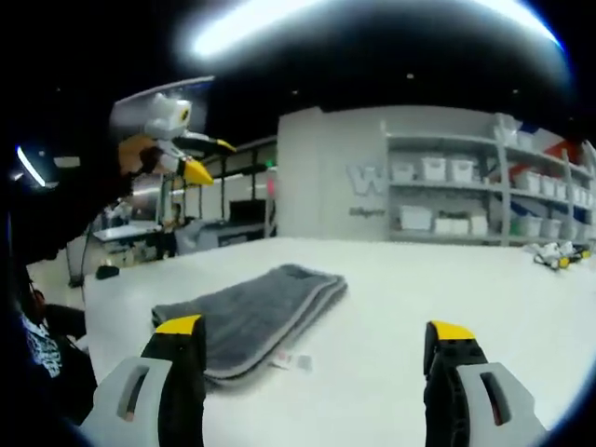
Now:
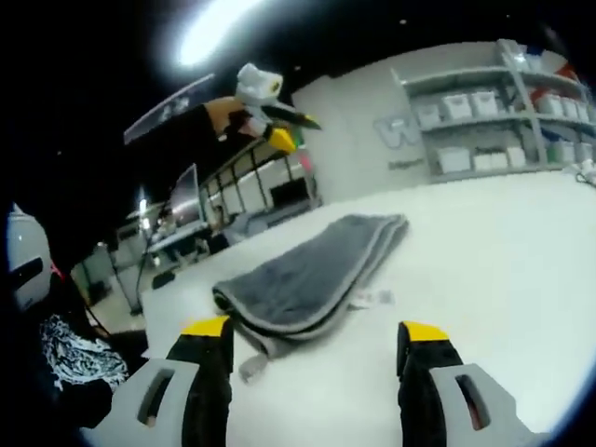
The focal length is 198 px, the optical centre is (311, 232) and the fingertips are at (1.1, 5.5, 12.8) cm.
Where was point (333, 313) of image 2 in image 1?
[255, 368]
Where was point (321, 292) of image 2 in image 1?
[246, 347]
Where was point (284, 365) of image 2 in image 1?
[210, 403]
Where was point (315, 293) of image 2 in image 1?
[241, 346]
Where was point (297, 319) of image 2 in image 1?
[221, 367]
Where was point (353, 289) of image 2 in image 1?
[276, 349]
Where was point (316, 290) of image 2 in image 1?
[242, 342]
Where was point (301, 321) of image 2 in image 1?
[225, 370]
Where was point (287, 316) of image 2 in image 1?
[212, 362]
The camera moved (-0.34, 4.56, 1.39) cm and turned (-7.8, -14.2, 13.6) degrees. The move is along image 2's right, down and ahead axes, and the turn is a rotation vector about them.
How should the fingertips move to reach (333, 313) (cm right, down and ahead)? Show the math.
In image 1: (255, 368)
Lens distortion: too large to triangulate
Depth by eye ≈ 16.9 cm
Right of the camera ≈ 2.1 cm
Down from the camera ≈ 7.4 cm
Offset = (right, down, depth) - fingertips = (2.1, 7.4, 16.9) - (1.1, 5.5, 12.8) = (1.0, 1.9, 4.1) cm
Between the fingers? no
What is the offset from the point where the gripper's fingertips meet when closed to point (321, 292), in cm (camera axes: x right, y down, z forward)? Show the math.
In image 1: (246, 347)
Lens distortion: too large to triangulate
Depth by eye ≈ 18.6 cm
Right of the camera ≈ 1.0 cm
Down from the camera ≈ 5.9 cm
Offset = (right, down, depth) - fingertips = (1.0, 5.9, 18.6) - (1.1, 5.5, 12.8) = (-0.1, 0.4, 5.8) cm
Between the fingers? no
